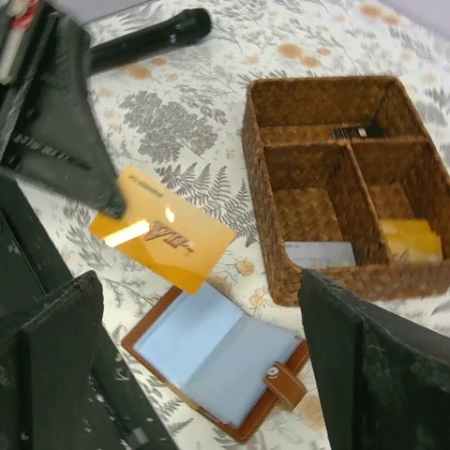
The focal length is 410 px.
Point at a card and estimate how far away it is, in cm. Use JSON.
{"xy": [167, 233], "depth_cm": 26.8}
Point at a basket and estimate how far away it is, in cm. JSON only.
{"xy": [332, 185], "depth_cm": 47.3}
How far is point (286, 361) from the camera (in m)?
0.33
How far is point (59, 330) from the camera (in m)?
0.10
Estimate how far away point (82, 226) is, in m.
0.46
